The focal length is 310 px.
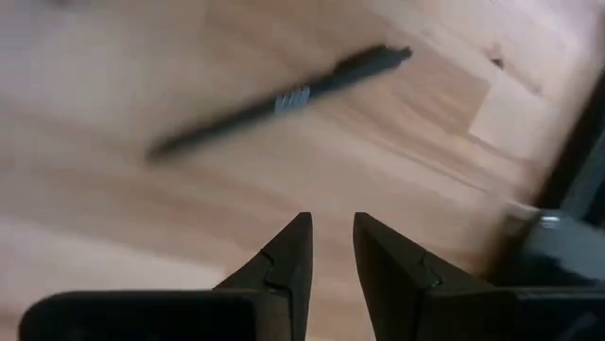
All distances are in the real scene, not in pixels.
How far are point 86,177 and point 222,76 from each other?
3.17 inches

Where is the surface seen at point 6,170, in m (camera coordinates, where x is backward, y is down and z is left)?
(-0.135, -0.001, 0.134)

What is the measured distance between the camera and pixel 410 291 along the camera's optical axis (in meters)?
0.061

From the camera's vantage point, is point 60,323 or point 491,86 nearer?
point 60,323

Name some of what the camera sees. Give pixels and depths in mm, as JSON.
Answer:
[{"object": "dark pen", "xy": [283, 95], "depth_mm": 159}]

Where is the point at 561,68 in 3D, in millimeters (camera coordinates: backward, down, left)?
(-210, -71, -175)

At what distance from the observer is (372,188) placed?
7.46 inches

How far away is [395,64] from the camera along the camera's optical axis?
0.174 meters

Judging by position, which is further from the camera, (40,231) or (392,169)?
(392,169)

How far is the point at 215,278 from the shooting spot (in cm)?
17.3

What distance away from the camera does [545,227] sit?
22.1 centimetres

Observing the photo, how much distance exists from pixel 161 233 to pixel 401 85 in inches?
6.15

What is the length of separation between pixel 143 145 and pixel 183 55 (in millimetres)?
47

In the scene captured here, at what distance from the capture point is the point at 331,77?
16.5cm

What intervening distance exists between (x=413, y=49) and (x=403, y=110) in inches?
1.37

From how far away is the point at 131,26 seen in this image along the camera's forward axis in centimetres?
13.6

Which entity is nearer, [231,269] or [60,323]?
[60,323]

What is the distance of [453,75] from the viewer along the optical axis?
0.187 meters
